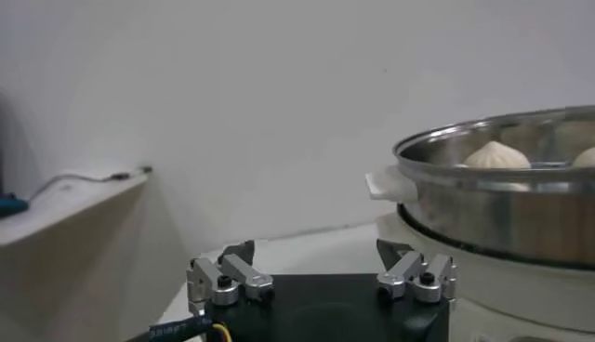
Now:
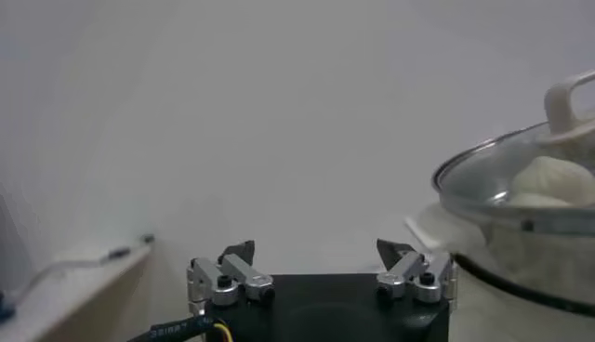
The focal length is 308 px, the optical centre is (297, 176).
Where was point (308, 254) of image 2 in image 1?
[288, 204]
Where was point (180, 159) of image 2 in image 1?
[185, 100]
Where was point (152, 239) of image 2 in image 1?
[150, 170]
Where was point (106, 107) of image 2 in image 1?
[121, 40]
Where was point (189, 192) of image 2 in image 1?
[189, 132]
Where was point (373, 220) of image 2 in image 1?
[351, 184]
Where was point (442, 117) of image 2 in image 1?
[431, 100]
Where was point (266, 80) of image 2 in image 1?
[274, 38]
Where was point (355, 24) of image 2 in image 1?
out of view
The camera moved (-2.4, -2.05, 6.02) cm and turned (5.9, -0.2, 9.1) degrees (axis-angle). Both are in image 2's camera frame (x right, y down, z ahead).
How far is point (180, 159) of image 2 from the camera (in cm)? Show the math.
In image 1: (185, 100)
Lens distortion: small
With the camera's turn undone = (185, 100) rotated by (-5.9, 0.2, -9.1) degrees = (180, 151)
Disparity in y = 151 - 159 = -8 px, too small to triangulate
Estimated depth: about 61.1 cm
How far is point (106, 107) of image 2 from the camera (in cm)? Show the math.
In image 1: (121, 40)
Lens distortion: small
With the camera's turn undone = (121, 40) rotated by (-5.9, 0.2, -9.1) degrees = (112, 104)
Disparity in x = 112 - 106 = 6 px, too small to triangulate
Estimated depth: about 59.9 cm
